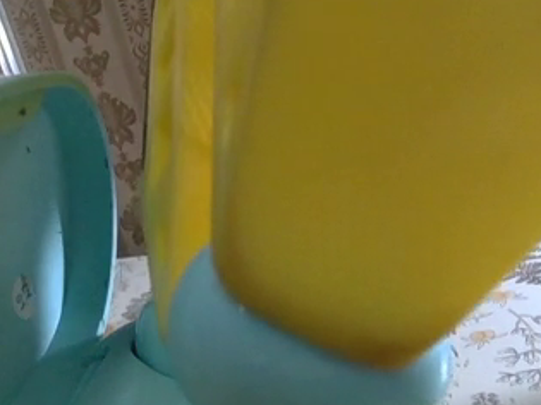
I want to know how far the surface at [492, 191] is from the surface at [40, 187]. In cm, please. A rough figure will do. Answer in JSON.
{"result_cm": 6}
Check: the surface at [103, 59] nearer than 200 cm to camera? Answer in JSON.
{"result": true}
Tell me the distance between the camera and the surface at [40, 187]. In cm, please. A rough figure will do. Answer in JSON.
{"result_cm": 8}
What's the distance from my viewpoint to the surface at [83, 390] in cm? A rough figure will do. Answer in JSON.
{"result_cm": 7}
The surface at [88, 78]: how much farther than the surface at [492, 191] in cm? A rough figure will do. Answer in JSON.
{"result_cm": 75}
